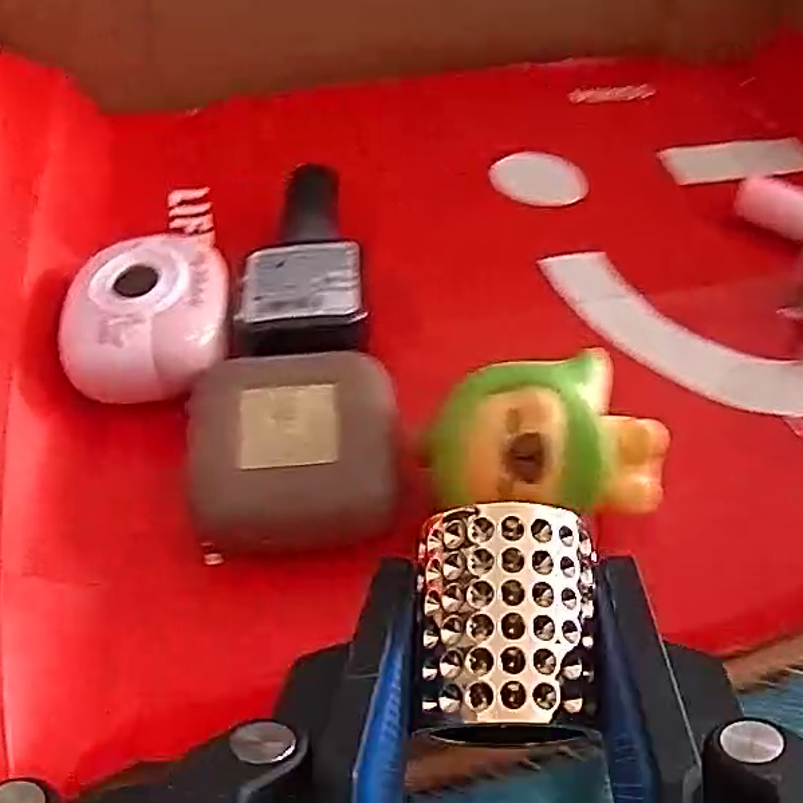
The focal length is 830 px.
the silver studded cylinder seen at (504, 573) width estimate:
2.3 centimetres
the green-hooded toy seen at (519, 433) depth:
16.7 centimetres
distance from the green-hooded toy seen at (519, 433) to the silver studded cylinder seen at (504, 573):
6.2 centimetres
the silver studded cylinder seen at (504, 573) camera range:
10.7 centimetres
